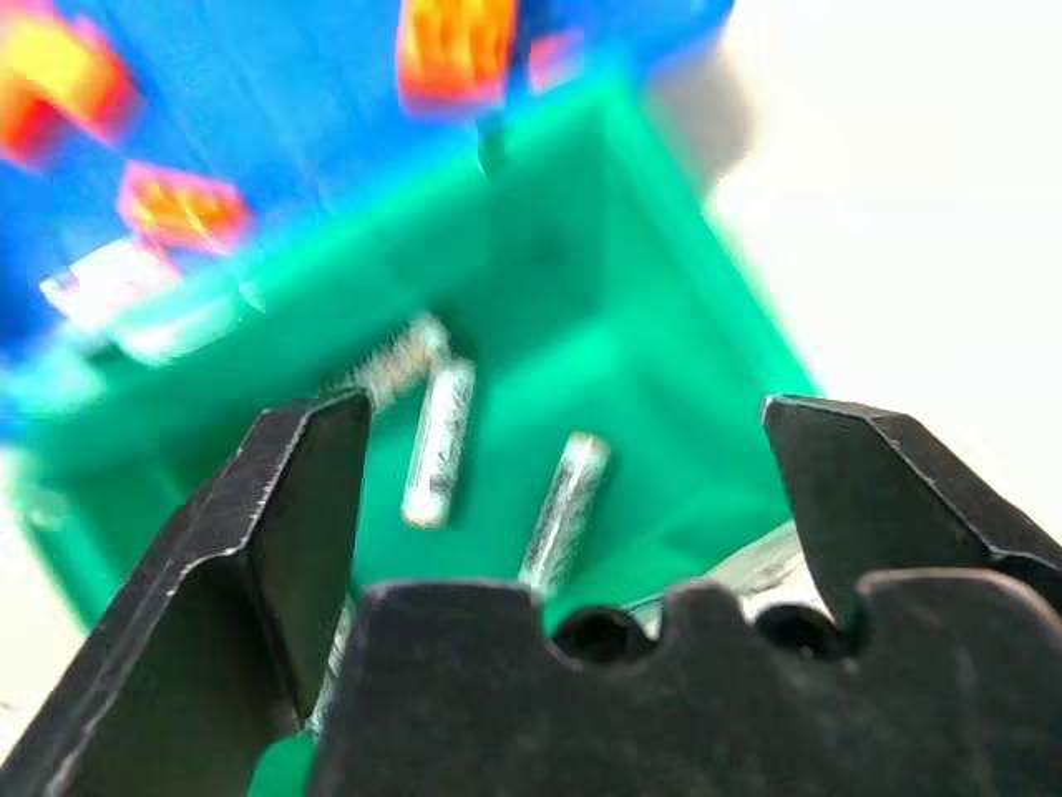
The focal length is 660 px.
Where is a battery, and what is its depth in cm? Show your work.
Pixel: (581, 469)
Endpoints: (543, 505), (586, 521)
Apparent size = √((586 - 543)² + (521 - 505)²) = 46 px
Actual size ≈ 1.4 cm
Distance = focal length × actual size / apparent size = 660 × 1.4 / 46 = 20.1 cm
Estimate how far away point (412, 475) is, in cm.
19.8
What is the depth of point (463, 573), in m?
0.197
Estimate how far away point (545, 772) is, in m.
0.039
